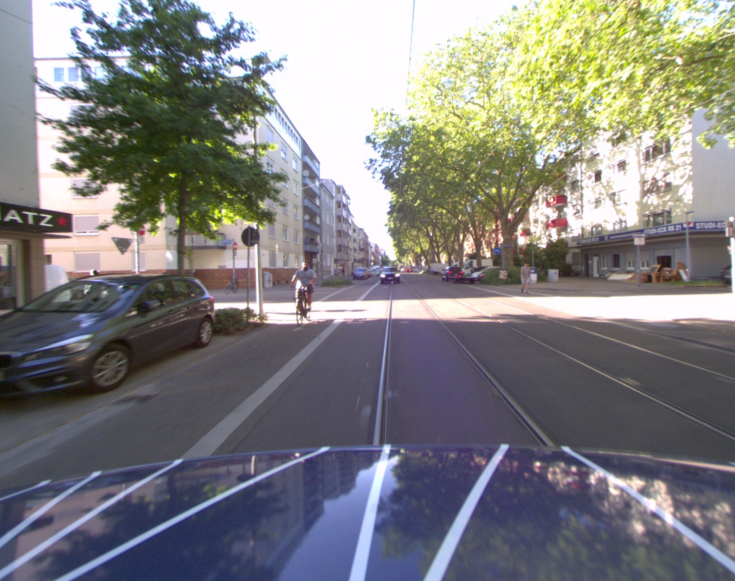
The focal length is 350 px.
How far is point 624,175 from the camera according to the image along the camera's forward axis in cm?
2996

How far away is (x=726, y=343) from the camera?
278 inches

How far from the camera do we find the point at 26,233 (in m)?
10.4

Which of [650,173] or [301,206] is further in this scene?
[301,206]

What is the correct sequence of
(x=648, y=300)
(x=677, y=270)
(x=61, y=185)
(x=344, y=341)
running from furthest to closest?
(x=61, y=185) > (x=677, y=270) > (x=648, y=300) > (x=344, y=341)

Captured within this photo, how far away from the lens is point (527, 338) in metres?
7.88

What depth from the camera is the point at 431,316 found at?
11882mm

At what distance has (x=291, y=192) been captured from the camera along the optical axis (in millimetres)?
36906

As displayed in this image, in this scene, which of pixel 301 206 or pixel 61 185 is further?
pixel 301 206

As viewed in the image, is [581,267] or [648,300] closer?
[648,300]

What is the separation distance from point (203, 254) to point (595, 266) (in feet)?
125

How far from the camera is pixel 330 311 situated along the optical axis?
14234mm

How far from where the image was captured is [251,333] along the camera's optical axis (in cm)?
992

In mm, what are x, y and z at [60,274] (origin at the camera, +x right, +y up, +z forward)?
(-11087, 632, 13354)

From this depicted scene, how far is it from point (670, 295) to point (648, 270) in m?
14.1

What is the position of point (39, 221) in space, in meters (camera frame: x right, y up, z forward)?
(-9.51, 2.05, 10.65)

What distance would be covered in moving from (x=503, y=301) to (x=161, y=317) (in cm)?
1356

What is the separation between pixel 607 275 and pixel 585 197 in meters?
9.42

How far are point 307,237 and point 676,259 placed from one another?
3525 centimetres

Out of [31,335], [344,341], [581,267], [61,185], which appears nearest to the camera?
[31,335]

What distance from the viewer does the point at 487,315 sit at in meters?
11.5

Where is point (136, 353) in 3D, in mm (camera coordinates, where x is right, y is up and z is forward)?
(-3465, -935, 5543)

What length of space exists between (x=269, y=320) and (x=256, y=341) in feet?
11.4
